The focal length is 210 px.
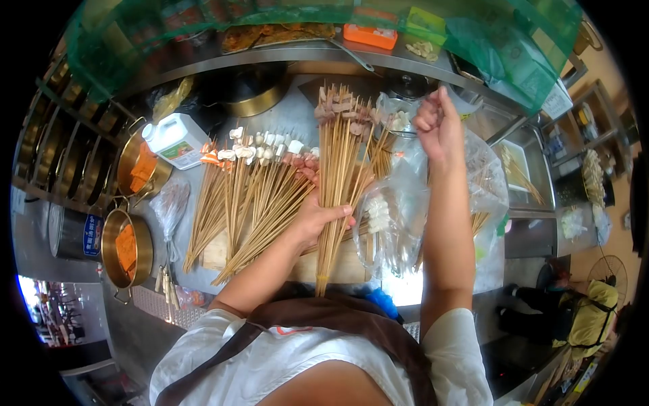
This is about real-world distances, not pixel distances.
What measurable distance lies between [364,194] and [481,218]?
0.390m

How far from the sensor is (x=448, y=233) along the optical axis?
0.872 feet

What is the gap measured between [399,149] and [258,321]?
0.579 m

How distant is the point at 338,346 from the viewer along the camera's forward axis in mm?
194

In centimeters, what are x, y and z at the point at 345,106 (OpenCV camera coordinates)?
(2.3, -14.1, 27.9)

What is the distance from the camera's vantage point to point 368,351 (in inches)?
7.26

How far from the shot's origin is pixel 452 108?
0.824ft

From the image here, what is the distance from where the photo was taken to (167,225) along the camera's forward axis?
0.504 m

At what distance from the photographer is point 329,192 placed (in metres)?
0.347

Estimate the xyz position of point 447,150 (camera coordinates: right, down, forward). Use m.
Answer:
(0.176, -0.079, 0.266)

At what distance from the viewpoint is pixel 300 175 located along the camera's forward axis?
48.9 centimetres

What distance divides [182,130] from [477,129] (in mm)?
1076

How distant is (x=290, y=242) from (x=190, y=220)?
459 mm

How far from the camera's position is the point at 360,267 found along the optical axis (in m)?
0.520

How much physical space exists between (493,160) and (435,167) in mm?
476

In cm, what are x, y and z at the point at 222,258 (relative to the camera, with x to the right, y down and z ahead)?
(-29.4, 14.9, 50.8)

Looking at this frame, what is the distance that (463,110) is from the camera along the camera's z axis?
0.631 meters

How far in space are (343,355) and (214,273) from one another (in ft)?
1.694
